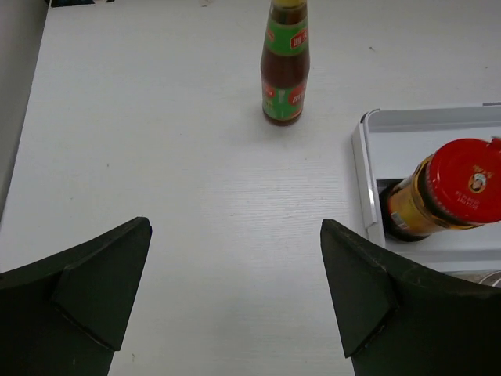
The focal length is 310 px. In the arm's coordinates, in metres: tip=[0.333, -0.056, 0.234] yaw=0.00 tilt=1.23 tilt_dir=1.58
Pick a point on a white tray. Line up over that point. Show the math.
White tray: at (392, 140)
Going straight down, the gripper lands at: (249, 270)
Error right in the image ~ 0.179 m
Error up in the image ~ 0.154 m
Image right, in the arm's axes = (cos(yaw), sin(yaw)) = (cos(0.00), sin(0.00)) = (1.000, 0.000)
Image up, in the arm's axes = (-sin(yaw), cos(yaw)) = (0.000, 1.000)
Move = error right * image right + error up * image up = 0.179 * (1.000, 0.000) + 0.154 * (0.000, 1.000) = (0.179, 0.154) m
Target = tip + move = (0.333, -0.056) + (0.179, 0.154) = (0.512, 0.098) m
Length of the move = sqrt(0.179**2 + 0.154**2) = 0.236 m
Lined up to begin with (within 0.02 m)? 0.236 >= 0.02, so no
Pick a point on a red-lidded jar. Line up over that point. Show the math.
Red-lidded jar: at (451, 192)
Going straight down, the gripper lands at: (249, 270)
Error right in the image ~ 0.151 m
Error up in the image ~ 0.040 m
Image right, in the arm's axes = (cos(yaw), sin(yaw)) = (cos(0.00), sin(0.00)) = (1.000, 0.000)
Image up, in the arm's axes = (-sin(yaw), cos(yaw)) = (0.000, 1.000)
Move = error right * image right + error up * image up = 0.151 * (1.000, 0.000) + 0.040 * (0.000, 1.000) = (0.151, 0.040) m
Target = tip + move = (0.333, -0.056) + (0.151, 0.040) = (0.484, -0.016) m
Length of the move = sqrt(0.151**2 + 0.040**2) = 0.156 m
Lined up to begin with (within 0.02 m)? 0.156 >= 0.02, so no
